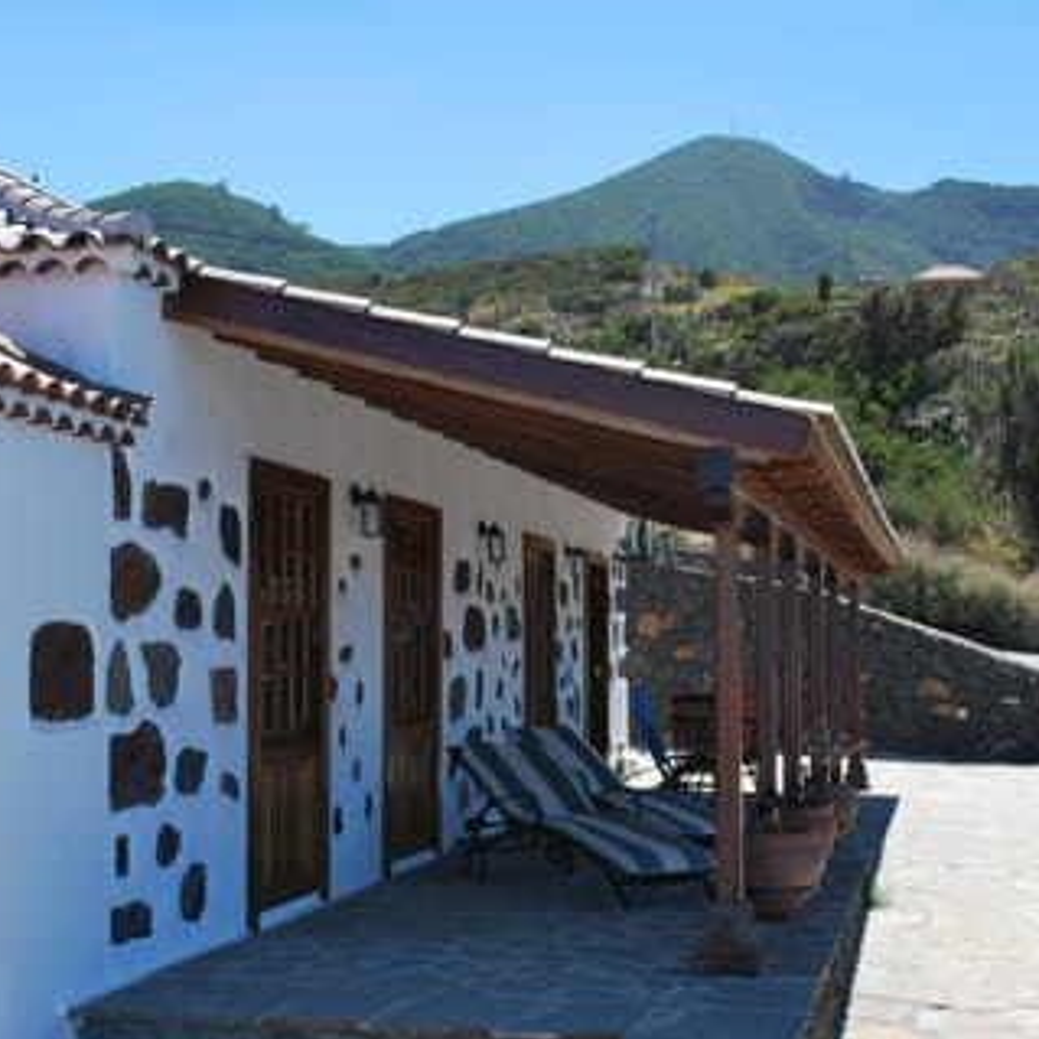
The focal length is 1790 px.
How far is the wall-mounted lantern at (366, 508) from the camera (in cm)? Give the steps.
Opposite edges: (368, 486), (368, 538)
Actual size ≈ 26.3 cm
Size in the image = 538 - 486 = 52 px
Depth = focal length × actual size / size in the image = 1790 × 26.3 / 52 = 905.3 cm
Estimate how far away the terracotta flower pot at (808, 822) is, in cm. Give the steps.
Opposite edges: (779, 823), (837, 823)
Actual size ≈ 28.6 cm
Size in the image = 837 - 779 = 58 px
Depth = focal length × actual size / size in the image = 1790 × 28.6 / 58 = 882.7 cm
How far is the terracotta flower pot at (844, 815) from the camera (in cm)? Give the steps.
Opposite edges: (837, 786), (842, 838)
Actual size ≈ 33.5 cm
Size in the image = √((842 - 837)² + (838 - 786)²) = 52 px
Depth = focal length × actual size / size in the image = 1790 × 33.5 / 52 = 1153.2 cm
